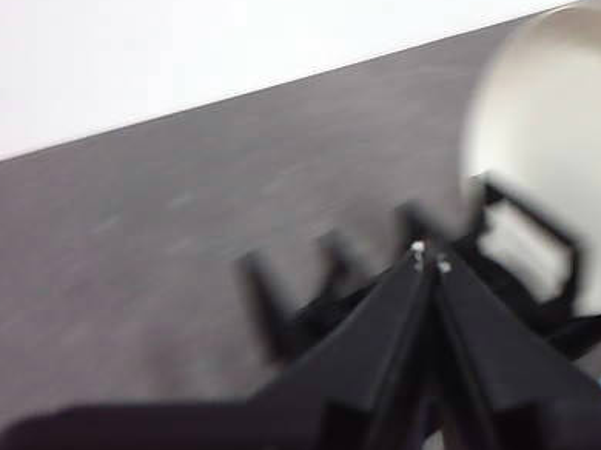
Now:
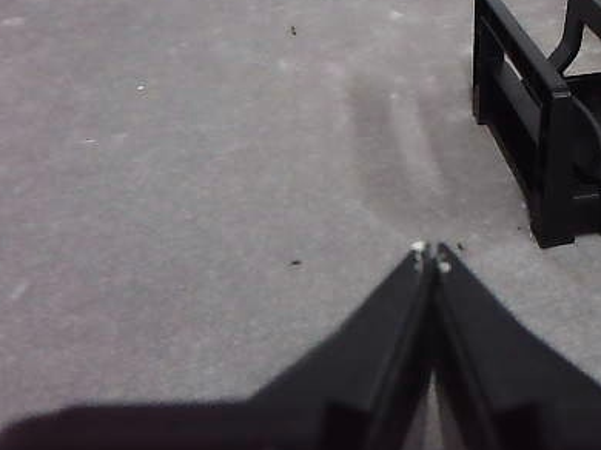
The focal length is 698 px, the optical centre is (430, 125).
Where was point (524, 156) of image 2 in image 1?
hidden
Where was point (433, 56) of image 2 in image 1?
[218, 291]
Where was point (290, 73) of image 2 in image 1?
[79, 348]
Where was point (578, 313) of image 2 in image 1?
out of view
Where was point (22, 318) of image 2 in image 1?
out of view
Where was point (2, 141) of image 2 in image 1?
out of view
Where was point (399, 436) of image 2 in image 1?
on the gripper
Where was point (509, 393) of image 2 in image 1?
on the gripper
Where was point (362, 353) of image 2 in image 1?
on the gripper
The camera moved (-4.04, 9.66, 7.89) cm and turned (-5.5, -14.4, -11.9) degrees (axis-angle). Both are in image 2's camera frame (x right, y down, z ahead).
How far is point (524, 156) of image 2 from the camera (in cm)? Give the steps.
Same point in image 1: hidden, so can't triangulate
Estimated depth ≈ 33.2 cm
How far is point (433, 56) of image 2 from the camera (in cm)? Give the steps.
Same point in image 1: (218, 291)
Lens distortion: small
With the camera's turn undone = (218, 291) rotated by (5.5, 14.4, 11.9) degrees = (380, 189)
Disparity in y = 189 - 56 = 133 px
Pixels from centre = 189 - 125 = 64 px
Depth = (focal length × move down - pixels from centre × move ahead) / disparity = (698 × 9.66 - 64 × 7.89) / 133 = (6742.68 - 504.96) / 133 = 6237.72 / 133 = 46.9 cm
